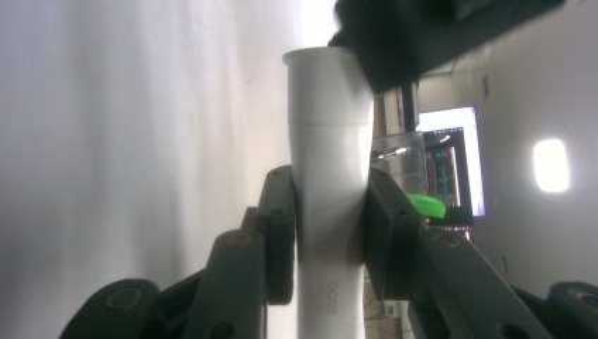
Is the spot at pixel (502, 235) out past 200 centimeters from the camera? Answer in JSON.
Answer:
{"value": true}
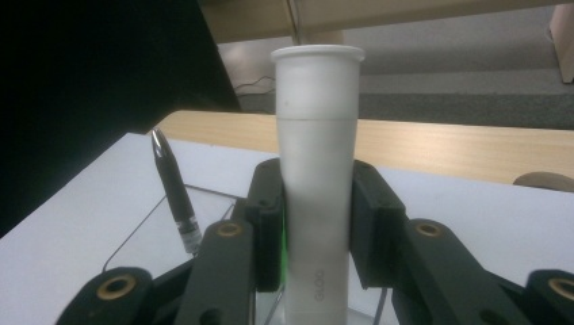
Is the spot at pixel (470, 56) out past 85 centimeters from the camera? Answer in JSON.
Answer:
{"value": true}
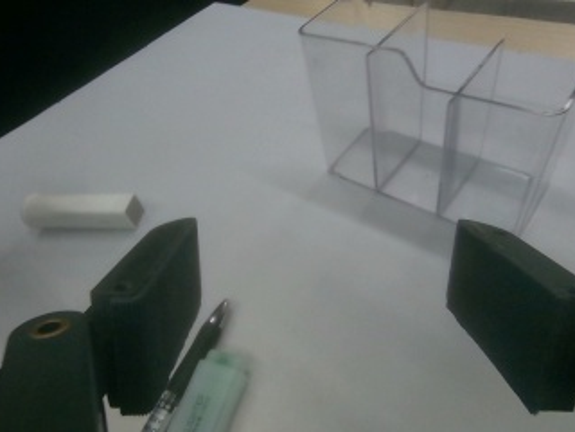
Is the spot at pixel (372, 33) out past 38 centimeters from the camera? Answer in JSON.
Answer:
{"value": false}
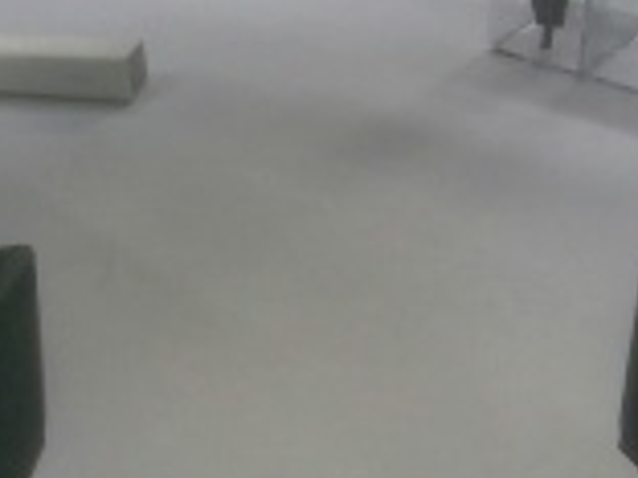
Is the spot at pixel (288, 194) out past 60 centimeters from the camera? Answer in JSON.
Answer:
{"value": false}
